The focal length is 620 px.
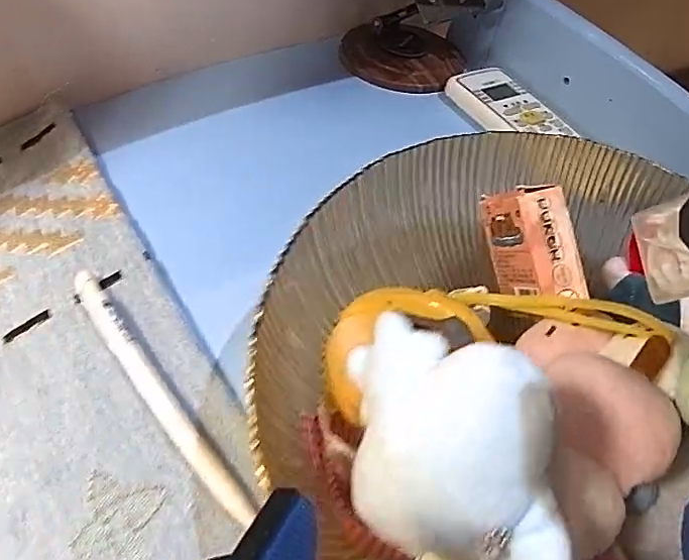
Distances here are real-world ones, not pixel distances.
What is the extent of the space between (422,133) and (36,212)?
23.8 centimetres

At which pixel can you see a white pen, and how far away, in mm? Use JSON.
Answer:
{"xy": [162, 386], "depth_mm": 245}

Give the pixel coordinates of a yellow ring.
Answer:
[406,305]

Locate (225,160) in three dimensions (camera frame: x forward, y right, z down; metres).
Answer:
(0.355, -0.071, -0.069)

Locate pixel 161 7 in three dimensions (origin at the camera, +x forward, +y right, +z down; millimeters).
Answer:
(344, -119, -164)

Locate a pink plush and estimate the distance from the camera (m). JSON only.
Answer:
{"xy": [616, 417], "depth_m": 0.185}

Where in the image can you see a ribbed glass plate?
(354, 225)

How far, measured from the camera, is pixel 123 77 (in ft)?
1.185

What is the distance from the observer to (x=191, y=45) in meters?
0.377

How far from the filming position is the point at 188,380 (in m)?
0.255

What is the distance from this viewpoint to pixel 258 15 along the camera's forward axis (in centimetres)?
39.1

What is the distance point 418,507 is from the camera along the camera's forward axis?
0.510 feet

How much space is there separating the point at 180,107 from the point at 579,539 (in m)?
0.328

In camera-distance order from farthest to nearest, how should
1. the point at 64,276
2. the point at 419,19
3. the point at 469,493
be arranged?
the point at 419,19
the point at 64,276
the point at 469,493

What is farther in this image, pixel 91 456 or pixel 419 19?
pixel 419 19

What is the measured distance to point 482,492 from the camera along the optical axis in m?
0.148

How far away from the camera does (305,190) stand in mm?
348

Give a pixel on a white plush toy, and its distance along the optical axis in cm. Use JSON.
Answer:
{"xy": [460, 447], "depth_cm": 15.1}

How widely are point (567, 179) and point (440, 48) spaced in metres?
0.209

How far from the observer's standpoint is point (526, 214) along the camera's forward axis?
24.5 centimetres

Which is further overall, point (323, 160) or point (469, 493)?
point (323, 160)

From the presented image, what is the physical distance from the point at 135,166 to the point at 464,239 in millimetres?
191

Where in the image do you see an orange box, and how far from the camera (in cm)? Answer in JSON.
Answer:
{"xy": [532, 244], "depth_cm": 24.6}
